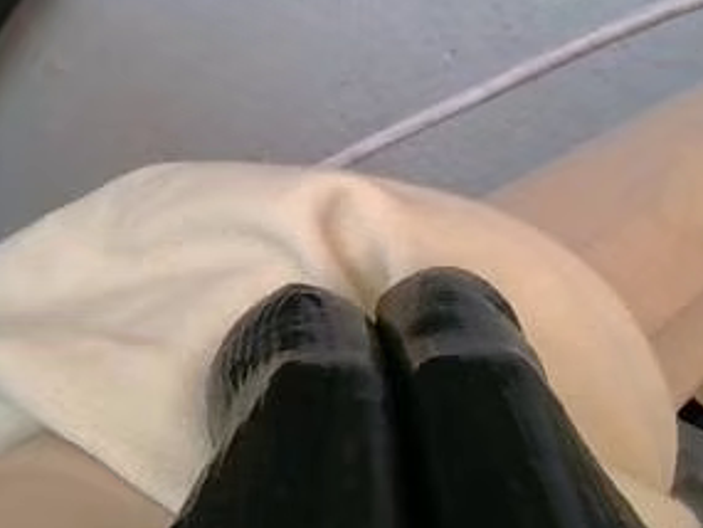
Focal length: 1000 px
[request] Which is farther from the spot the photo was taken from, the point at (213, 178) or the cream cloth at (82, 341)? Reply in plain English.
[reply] I think the point at (213, 178).
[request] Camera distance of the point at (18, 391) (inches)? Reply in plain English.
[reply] I'd say 4.3 inches.
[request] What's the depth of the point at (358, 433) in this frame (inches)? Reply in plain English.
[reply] Maybe 2.7 inches.
